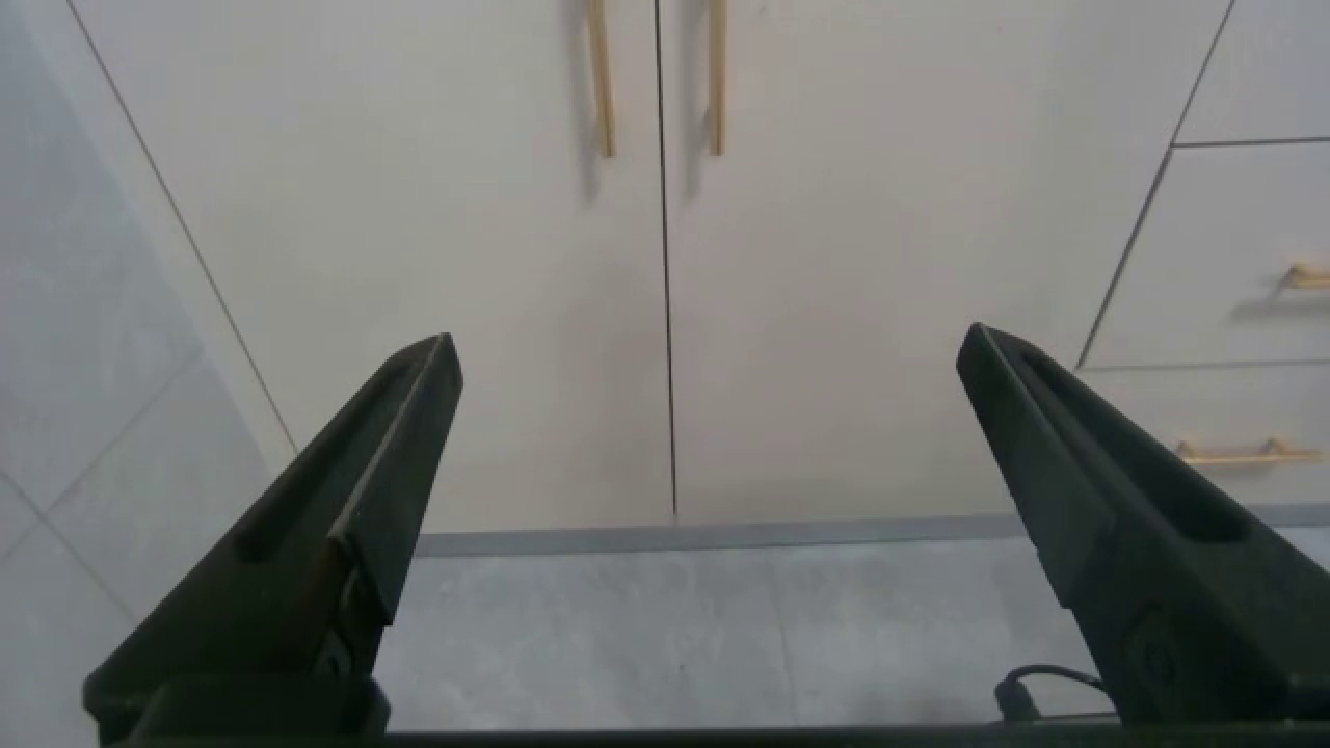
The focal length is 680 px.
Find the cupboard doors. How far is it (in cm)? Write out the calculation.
Position in the image: (832, 252)
Endpoints: (670, 260), (1119, 260)
Apparent span = 1119 - 670 = 449 px
Physical span ~ 40.0 cm
Depth = focal length * physical span / apparent span = 680 * 40.0 / 449 = 60.6 cm
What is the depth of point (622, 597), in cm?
85.2
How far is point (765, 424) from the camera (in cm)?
71.6
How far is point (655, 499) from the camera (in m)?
0.787
